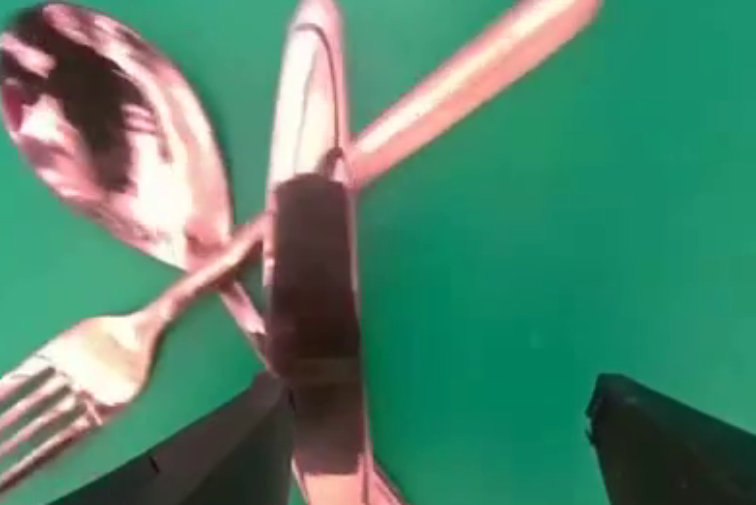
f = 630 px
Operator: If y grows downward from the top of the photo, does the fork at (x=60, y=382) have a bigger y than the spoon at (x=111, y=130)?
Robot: yes
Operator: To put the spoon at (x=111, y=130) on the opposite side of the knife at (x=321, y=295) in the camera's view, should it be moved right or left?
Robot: right
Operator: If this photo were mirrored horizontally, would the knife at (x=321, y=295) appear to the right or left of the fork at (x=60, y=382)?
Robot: left
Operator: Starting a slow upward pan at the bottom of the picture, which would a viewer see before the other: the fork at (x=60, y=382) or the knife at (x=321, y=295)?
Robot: the fork
